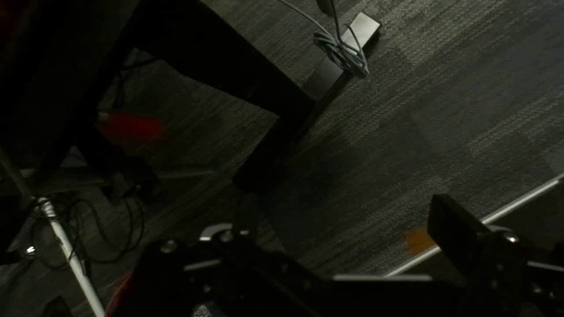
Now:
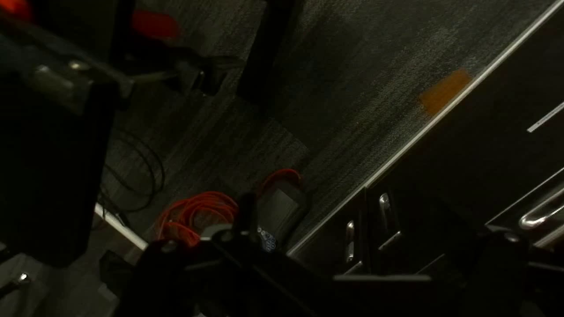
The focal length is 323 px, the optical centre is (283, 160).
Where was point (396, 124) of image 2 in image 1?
[377, 253]
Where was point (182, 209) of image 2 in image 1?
hidden
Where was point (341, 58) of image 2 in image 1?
[338, 175]
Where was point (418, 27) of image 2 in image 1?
[414, 168]
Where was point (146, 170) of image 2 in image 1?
[127, 225]
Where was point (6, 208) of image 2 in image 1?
out of view
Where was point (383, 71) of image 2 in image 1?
[375, 199]
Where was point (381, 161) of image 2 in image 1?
hidden
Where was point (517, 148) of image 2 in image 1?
out of view
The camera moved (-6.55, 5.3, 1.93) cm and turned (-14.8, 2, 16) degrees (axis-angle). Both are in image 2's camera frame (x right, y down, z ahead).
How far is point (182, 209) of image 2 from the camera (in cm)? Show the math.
Match in image 1: hidden, so can't triangulate
Depth ~ 125.6 cm
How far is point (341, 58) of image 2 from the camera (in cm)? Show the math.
Match in image 1: (338, 175)
Lens distortion: small
With the camera's turn undone = (338, 175) rotated by (14.8, -2, -16) degrees = (318, 77)
Disparity in x = 318 - 341 = -23 px
Pixels from centre = 318 - 283 = 35 px
Depth = (focal length * move right - pixels from centre * move ahead) / disparity = (323 * (-6.55) - 35 * 1.93) / (-23) = (-2115.65 - 67.55) / (-23) = -2183.2 / (-23) = 94.9 cm
